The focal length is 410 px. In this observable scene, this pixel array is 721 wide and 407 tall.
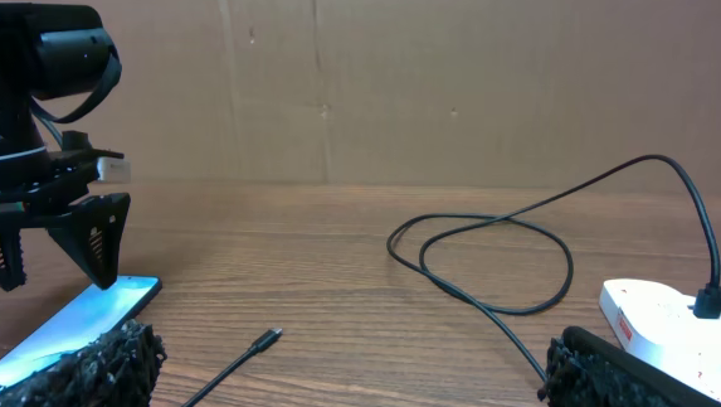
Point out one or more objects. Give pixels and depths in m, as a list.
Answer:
- cardboard wall [438,72]: 0.560 m

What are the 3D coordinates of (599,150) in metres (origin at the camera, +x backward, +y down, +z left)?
(-0.564, -0.074, -0.333)

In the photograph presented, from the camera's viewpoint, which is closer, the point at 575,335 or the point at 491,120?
the point at 575,335

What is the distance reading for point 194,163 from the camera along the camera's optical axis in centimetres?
68.9

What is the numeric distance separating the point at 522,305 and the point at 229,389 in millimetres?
262

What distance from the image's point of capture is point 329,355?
1.099 feet

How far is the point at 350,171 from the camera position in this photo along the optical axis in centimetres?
64.5

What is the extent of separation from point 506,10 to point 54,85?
49.3cm

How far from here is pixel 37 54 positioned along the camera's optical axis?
293mm

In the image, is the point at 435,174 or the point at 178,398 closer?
the point at 178,398

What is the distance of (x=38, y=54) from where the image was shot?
0.293 metres

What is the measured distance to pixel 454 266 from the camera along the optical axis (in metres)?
0.438

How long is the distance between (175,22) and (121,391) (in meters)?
0.634

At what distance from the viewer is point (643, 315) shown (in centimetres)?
28.7

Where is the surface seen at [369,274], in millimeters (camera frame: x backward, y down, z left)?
(-432, 74, -9)

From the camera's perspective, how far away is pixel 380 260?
1.494 feet

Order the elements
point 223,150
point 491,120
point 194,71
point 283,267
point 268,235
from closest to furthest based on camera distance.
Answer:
point 283,267 → point 268,235 → point 491,120 → point 194,71 → point 223,150

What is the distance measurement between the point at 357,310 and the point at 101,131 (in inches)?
23.13
